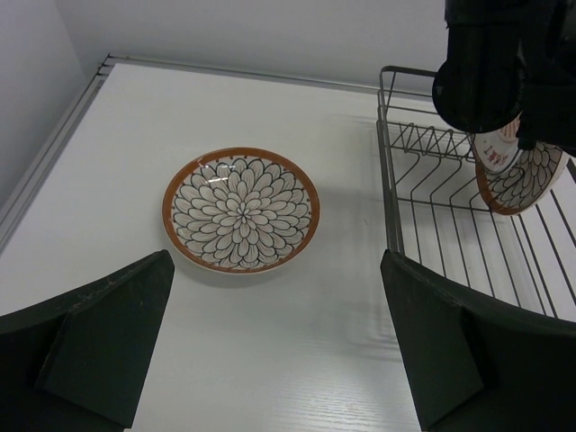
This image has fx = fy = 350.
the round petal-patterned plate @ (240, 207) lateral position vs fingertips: Left by 0.062 m
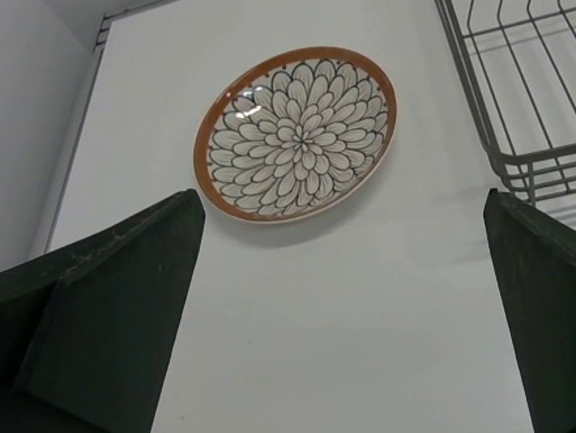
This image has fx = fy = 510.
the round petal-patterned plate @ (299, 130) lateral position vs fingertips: Left by 0.056 m
